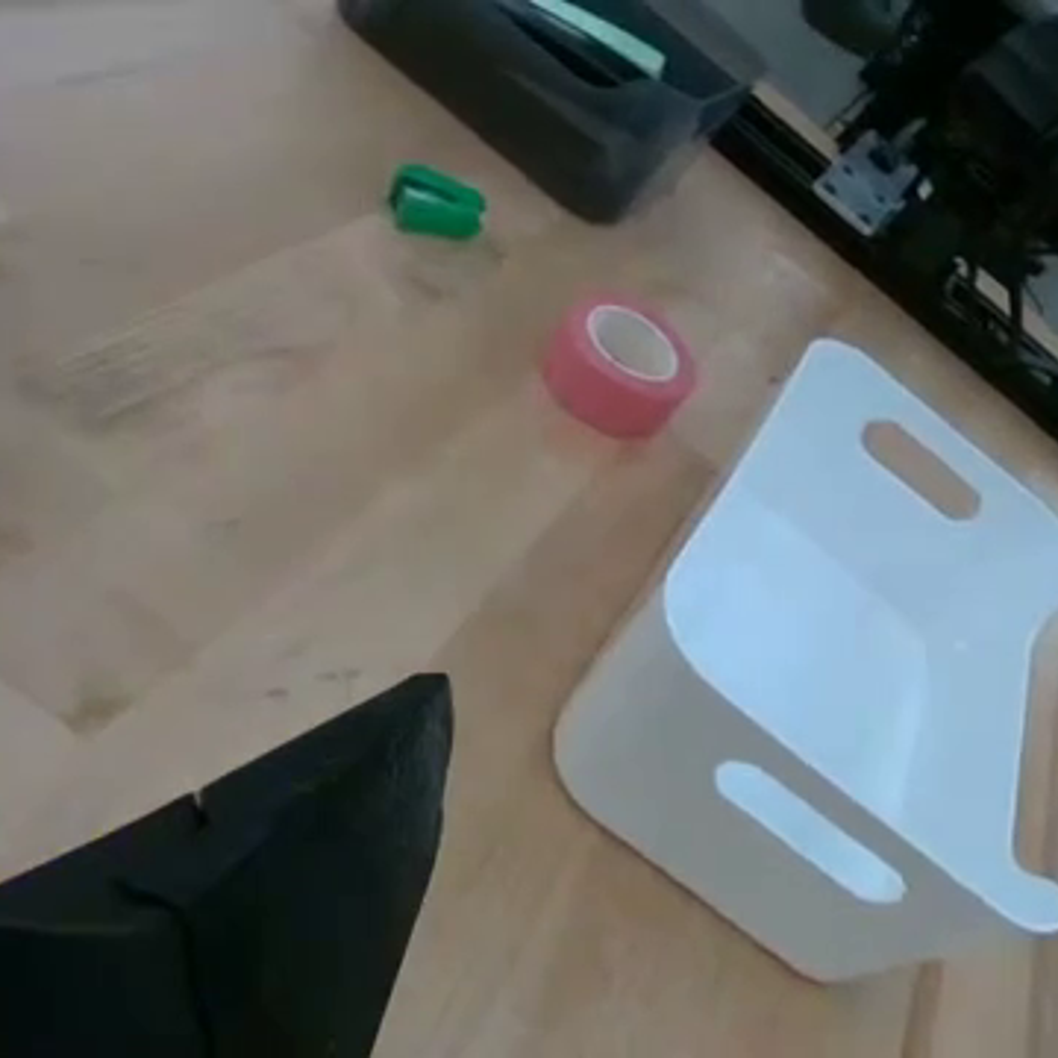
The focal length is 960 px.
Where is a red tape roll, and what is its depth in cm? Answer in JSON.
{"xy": [618, 368], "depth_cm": 37.8}
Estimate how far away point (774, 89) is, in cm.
70.7
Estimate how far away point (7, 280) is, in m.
0.28
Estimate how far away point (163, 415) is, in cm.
28.2
